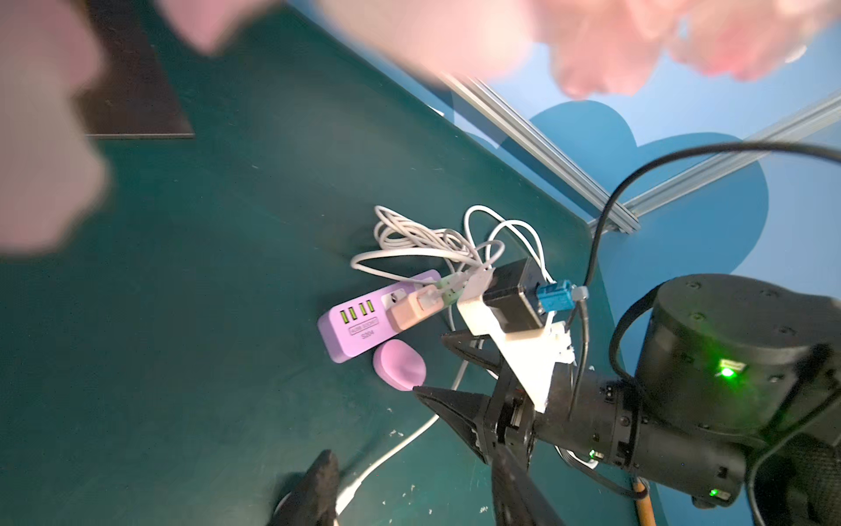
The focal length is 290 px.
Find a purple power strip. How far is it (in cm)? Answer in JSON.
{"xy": [355, 327], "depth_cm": 28.0}
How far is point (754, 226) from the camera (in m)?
0.585
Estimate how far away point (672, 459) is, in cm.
16.7
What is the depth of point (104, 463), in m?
0.186
